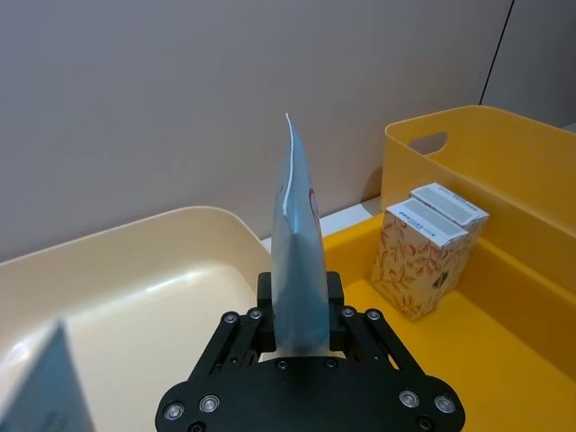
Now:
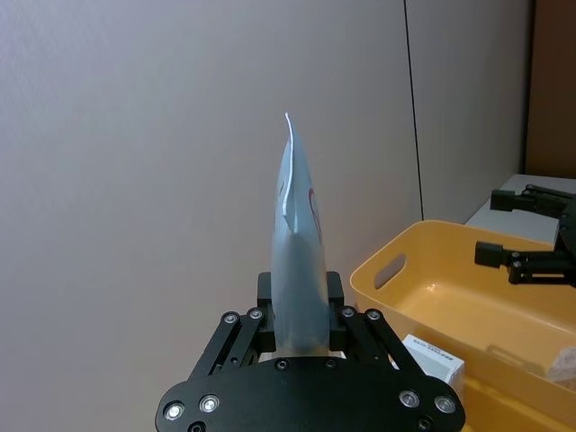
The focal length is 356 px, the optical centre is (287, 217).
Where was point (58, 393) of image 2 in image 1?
[55, 87]
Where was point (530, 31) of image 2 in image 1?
out of view
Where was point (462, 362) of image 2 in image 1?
[486, 214]
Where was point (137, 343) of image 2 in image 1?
[149, 76]
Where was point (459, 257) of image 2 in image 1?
[503, 155]
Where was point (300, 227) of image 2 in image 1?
moved
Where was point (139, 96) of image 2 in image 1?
out of view
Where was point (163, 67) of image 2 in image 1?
out of view
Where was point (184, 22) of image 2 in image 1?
out of view
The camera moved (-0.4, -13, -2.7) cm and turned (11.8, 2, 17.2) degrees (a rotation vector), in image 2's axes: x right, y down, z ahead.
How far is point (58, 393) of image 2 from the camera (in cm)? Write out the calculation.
Same point in image 1: (55, 87)
Lens distortion: small
Without the rotation = (55, 87) rotated by (-11.8, -2, -17.2) degrees = (28, 236)
Parallax in y = 236 - 393 = -157 px
Pixels from centre = 236 - 217 = 19 px
Depth = (focal length * move down - pixels from centre * move ahead) / parallax = (356 * (-13) - 19 * (-2.7)) / (-157) = (-4628 - (-51.3)) / (-157) = -4576.7 / (-157) = 29.2 cm
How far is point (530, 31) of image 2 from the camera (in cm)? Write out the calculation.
Same point in image 1: out of view, so can't triangulate
Depth by eye: about 75.8 cm
